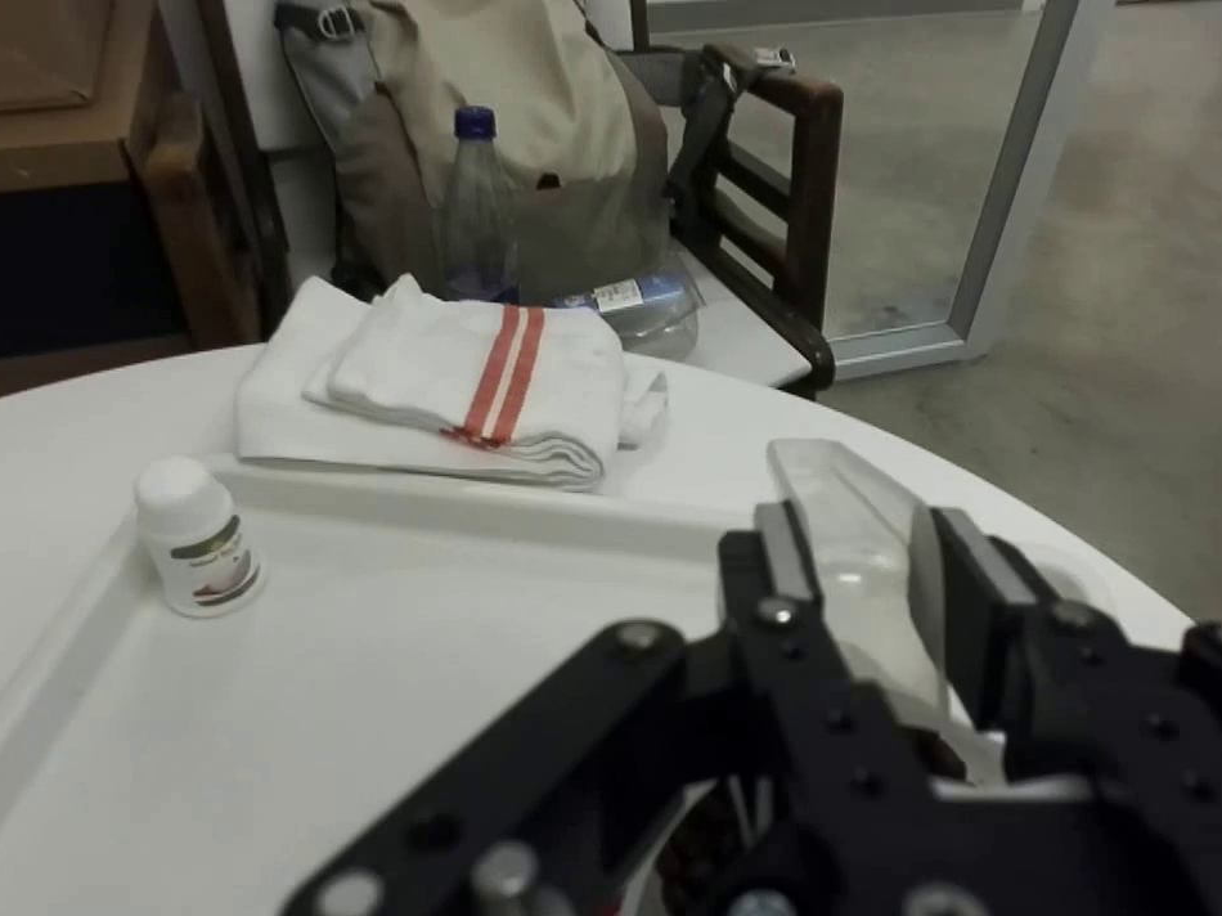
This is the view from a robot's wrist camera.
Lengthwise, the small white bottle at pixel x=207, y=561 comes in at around 78 mm.
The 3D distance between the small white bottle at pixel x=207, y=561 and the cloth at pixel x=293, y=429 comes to 84 mm.
